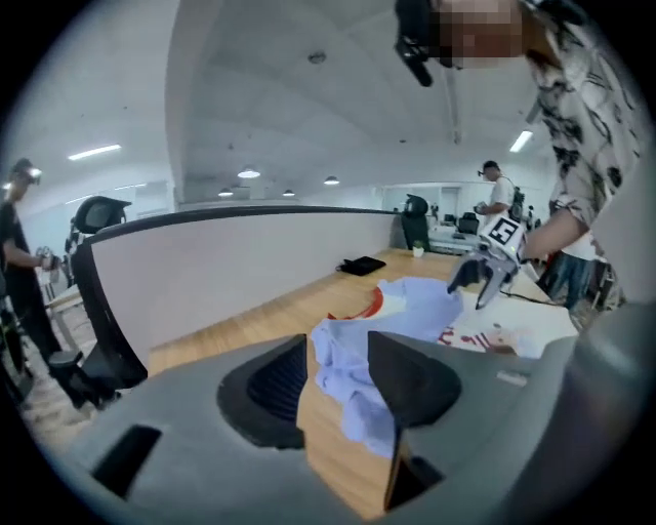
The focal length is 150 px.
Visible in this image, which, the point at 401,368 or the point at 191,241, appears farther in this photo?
the point at 191,241

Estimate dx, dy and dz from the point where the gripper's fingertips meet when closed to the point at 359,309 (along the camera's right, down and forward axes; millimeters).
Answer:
(54, 69, 250)

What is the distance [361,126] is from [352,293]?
15.780 feet

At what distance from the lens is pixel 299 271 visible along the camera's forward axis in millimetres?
468

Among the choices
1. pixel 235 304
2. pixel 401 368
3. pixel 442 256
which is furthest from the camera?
pixel 442 256

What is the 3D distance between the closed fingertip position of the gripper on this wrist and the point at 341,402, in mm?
133

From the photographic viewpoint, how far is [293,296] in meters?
0.420

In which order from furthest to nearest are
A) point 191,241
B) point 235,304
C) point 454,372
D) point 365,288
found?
1. point 365,288
2. point 235,304
3. point 191,241
4. point 454,372

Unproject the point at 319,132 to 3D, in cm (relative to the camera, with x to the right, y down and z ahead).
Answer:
(-40.3, -352.2, 362.9)

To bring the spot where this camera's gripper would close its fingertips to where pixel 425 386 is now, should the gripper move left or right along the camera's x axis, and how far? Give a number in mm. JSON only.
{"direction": "right", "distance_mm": 30}

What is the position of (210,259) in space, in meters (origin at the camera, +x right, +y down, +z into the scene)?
(-0.256, 0.003, 0.273)

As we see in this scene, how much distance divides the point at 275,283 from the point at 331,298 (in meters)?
0.160

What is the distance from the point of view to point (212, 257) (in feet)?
0.906

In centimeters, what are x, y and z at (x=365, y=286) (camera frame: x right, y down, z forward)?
(10.0, 8.9, 47.6)

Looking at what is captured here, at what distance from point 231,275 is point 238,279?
0.020 meters

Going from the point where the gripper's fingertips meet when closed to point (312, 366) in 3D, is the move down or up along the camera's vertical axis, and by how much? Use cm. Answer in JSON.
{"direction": "down", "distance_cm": 11.3}

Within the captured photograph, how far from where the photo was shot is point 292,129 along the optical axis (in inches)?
131.52

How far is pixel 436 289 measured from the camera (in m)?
0.376

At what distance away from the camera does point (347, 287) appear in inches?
18.50

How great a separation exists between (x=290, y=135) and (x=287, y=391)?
5115 millimetres

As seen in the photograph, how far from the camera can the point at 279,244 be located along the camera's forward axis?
39.9 cm

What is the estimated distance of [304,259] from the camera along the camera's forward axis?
477mm

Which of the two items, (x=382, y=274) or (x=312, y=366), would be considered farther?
(x=382, y=274)

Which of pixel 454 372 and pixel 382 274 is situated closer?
pixel 454 372

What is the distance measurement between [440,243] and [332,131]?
421.3 cm

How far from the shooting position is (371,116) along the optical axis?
2976mm

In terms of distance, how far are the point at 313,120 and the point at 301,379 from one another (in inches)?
183.62
